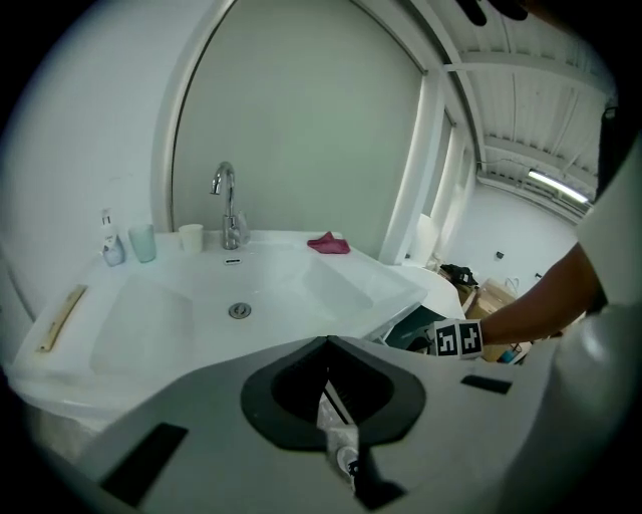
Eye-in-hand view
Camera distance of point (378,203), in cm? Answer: 113.8 cm
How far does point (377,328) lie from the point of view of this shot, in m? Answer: 0.278 m
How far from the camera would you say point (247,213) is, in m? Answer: 0.635 m
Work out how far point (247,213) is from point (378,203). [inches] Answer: 38.0 in
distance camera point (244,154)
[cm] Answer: 51.4 cm
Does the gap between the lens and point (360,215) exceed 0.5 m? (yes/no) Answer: yes
